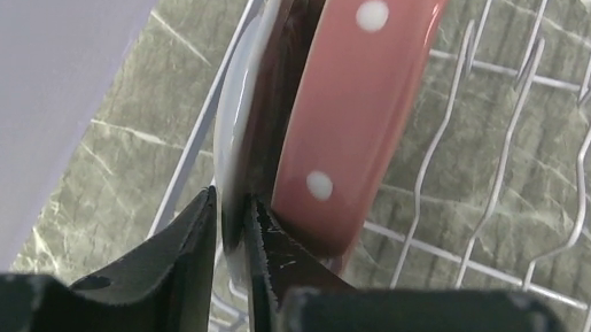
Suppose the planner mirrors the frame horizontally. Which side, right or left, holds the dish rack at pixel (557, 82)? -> left
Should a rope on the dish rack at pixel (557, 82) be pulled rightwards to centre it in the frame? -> no
